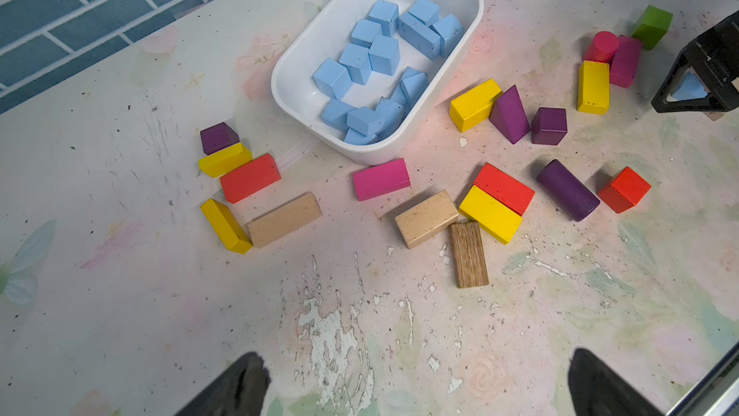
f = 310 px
Along where the gripper points, the separation between its tips and the purple wooden cylinder near (568, 191) is 21.0 centimetres.
Measured along the approach axis, the fingertips are short of the yellow rectangular brick near (469, 106) by 28.5 centimetres.
The scene depth at the blue block near (414, 31) is 38.7 centimetres.
In the gripper's frame, the blue block near (414, 31) sits relative to its pointing line, up or down, at 6.5 centimetres up.
The red cube near (627, 189) lies at roughly 31.1 centimetres from the camera.
With respect to the gripper tips, the lateral displacement of the yellow rectangular brick near (469, 106) is 6.2 centimetres right.
For alignment with the purple wooden cylinder near (568, 191), the direction of travel is right.
